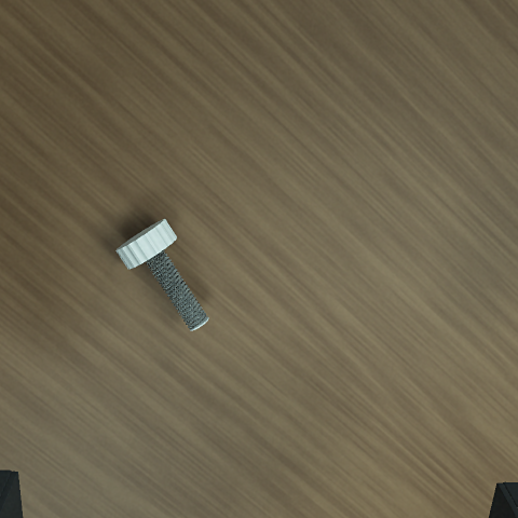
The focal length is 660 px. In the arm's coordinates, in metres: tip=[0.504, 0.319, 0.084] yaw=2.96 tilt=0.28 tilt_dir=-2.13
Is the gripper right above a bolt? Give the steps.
Bolt: at (163, 269)
Spot straight below the gripper: (227, 412)
Error right in the image ≈ -0.018 m
Error up in the image ≈ 0.040 m
Image right, in the arm's axes = (cos(yaw), sin(yaw)) = (cos(2.96), sin(2.96)) = (-0.984, 0.181)
Image up, in the arm's axes = (-sin(yaw), cos(yaw)) = (-0.181, -0.984)
Move = error right * image right + error up * image up = -0.018 * (-0.984, 0.181) + 0.040 * (-0.181, -0.984) = (0.010, -0.043) m
Target = tip + move = (0.504, 0.319) + (0.010, -0.043) = (0.514, 0.276) m
Length of the move = sqrt(0.010^2 + (-0.043)^2) = 0.044 m
Lined up (within 0.02 m)? 0.044 >= 0.02, so no
